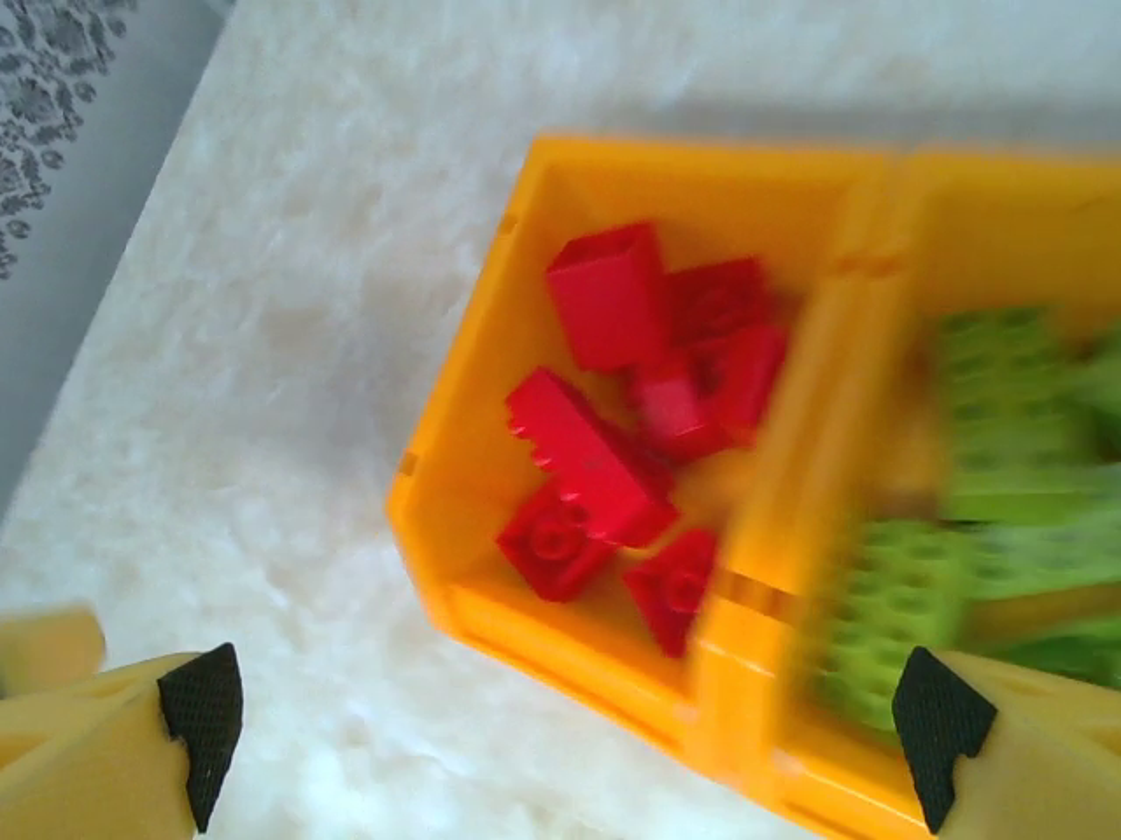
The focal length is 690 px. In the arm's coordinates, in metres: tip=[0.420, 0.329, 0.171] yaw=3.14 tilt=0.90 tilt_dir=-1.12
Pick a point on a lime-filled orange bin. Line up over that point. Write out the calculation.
Lime-filled orange bin: pixel (878, 244)
Spot straight below the gripper: (738, 676)
Error right in the image ≈ 0.047 m
Error up in the image ≈ 0.105 m
Image right, in the arm's axes = (cos(yaw), sin(yaw)) = (cos(3.14), sin(3.14)) = (-1.000, 0.002)
Image up, in the arm's axes = (-sin(yaw), cos(yaw)) = (-0.002, -1.000)
Move = error right × image right + error up × image up = 0.047 × (-1.000, 0.002) + 0.105 × (-0.002, -1.000) = (-0.047, -0.105) m
New position = tip + move = (0.420, 0.329) + (-0.047, -0.105) = (0.373, 0.224) m
Length of the move = √((-0.047)² + (-0.105)²) = 0.115 m
Lined up before the move (within 0.02 m)? 0.115 ≥ 0.02, so no
